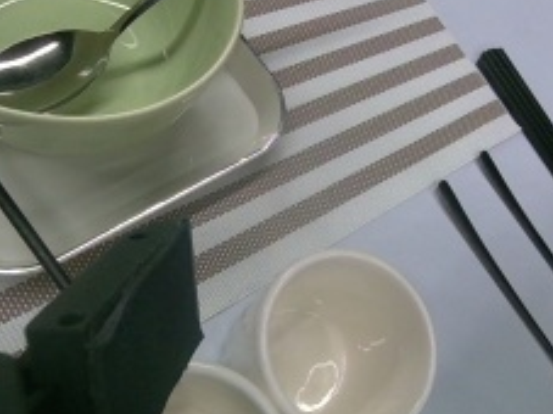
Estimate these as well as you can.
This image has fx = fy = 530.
- Need to know if the point at [442, 113] is further from the camera than the point at [349, 347].
- Yes.
- Which of these is closer to the viewer: the point at [429, 293] or the point at [42, 81]?
- The point at [42, 81].
- Estimate how far from the lens the point at [130, 130] is.
- 18.4 centimetres.
- Distance of the point at [166, 300] from the lens?
- 8.6 centimetres.
- Give me the range from the camera to the point at [412, 200].
- 27.7 centimetres.
